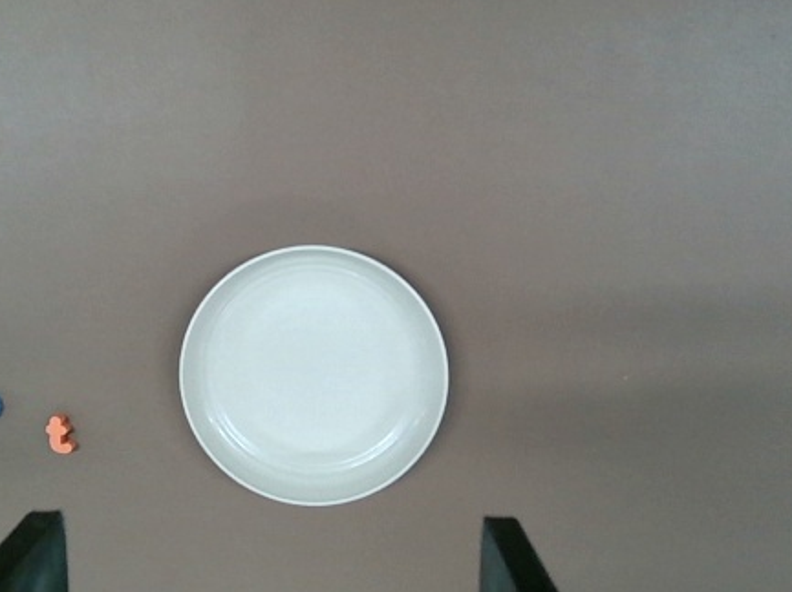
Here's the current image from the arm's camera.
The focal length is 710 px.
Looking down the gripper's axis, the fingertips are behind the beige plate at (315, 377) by 373 millimeters.
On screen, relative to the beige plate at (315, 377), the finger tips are lower.
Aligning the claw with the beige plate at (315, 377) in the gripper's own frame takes 6 millimeters right and 62 millimeters down.
